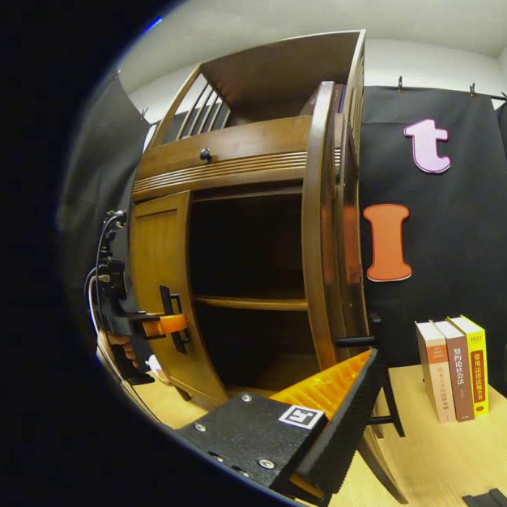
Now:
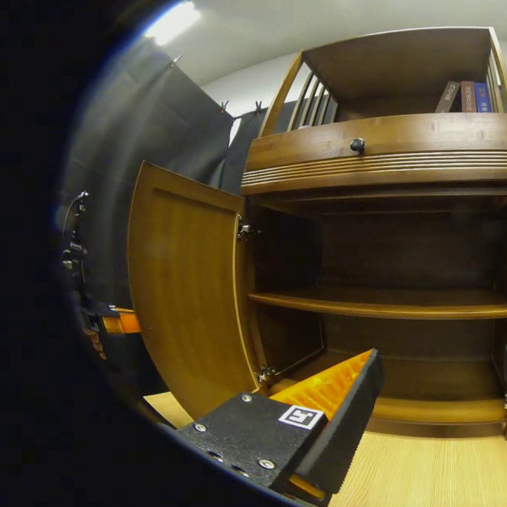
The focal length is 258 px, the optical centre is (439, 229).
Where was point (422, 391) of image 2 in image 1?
hidden
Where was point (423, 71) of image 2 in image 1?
[302, 76]
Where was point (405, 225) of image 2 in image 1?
[273, 227]
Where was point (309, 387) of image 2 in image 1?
on the gripper
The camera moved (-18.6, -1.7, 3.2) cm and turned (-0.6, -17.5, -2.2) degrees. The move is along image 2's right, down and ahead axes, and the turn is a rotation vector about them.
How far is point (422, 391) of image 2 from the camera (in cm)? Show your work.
Same point in image 1: hidden, so can't triangulate
Estimated depth ≈ 54.1 cm
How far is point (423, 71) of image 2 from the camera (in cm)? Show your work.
Same point in image 1: (302, 76)
Lens distortion: too large to triangulate
Estimated depth ≈ 73.7 cm
